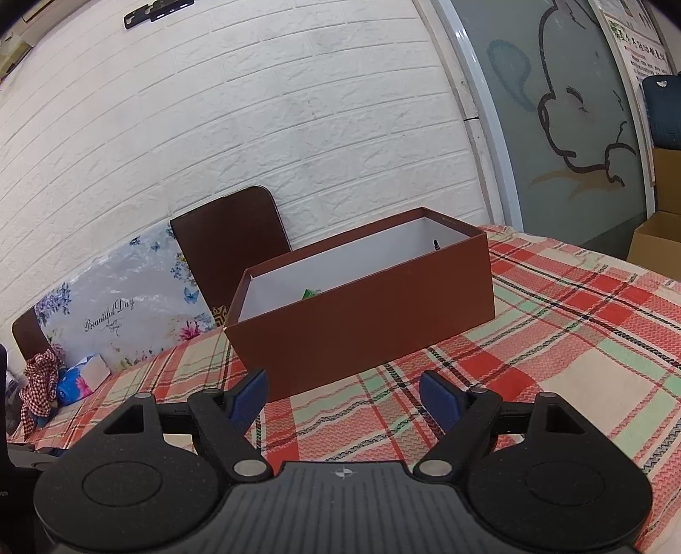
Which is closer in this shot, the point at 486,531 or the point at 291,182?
the point at 486,531

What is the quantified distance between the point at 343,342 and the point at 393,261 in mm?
205

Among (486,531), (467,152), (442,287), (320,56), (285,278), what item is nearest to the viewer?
(486,531)

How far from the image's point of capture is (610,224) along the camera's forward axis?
2.590ft

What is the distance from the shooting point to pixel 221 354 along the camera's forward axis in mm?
479

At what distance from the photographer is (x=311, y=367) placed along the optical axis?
31.9 centimetres

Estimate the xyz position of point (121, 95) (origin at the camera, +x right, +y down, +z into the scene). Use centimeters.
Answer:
(-48.4, -44.0, 44.2)

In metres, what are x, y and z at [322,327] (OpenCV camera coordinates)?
(-0.022, 0.027, 0.301)

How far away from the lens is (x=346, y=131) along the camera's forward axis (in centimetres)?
58.4

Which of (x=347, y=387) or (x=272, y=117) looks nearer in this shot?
(x=347, y=387)

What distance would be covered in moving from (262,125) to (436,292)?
0.486 m

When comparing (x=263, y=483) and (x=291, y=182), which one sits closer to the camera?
(x=263, y=483)

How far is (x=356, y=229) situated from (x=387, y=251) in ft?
0.189

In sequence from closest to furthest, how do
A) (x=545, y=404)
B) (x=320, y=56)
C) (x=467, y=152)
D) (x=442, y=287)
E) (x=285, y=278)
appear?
(x=545, y=404)
(x=442, y=287)
(x=285, y=278)
(x=320, y=56)
(x=467, y=152)

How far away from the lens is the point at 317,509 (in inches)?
1.78

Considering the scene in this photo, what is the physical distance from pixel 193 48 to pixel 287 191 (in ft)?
1.336

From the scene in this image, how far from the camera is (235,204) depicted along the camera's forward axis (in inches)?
22.15

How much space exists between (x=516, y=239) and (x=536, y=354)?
1.021 feet

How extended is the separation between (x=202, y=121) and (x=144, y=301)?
0.388 metres

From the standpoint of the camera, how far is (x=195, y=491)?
4.6 centimetres

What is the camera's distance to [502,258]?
446mm

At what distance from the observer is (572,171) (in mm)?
697

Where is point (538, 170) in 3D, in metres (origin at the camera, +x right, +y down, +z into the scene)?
(0.509, -0.341, 0.672)
